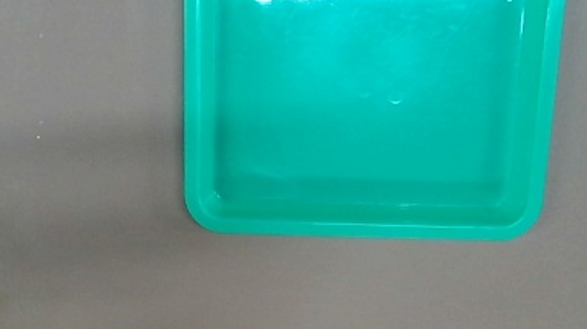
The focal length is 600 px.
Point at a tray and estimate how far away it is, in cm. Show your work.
Pixel: (370, 84)
Endpoints: (185, 87), (554, 95)
Size in the image = sqrt((554 - 185)**2 + (95 - 87)**2) = 369 px
Actual size ~ 33.5 cm
Distance from the camera = focal length * actual size / size in the image = 600 * 33.5 / 369 = 54.5 cm
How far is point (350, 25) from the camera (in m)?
0.55
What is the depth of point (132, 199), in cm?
58.5
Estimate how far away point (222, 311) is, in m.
0.60
